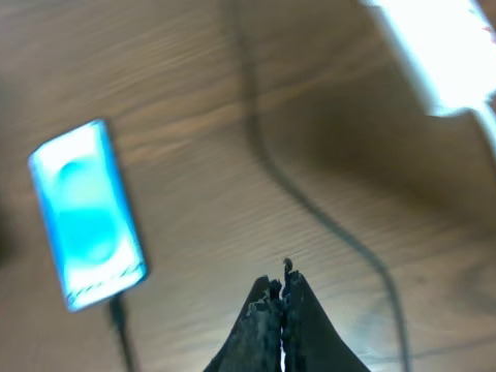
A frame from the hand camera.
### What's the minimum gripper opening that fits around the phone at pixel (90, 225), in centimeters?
7.8

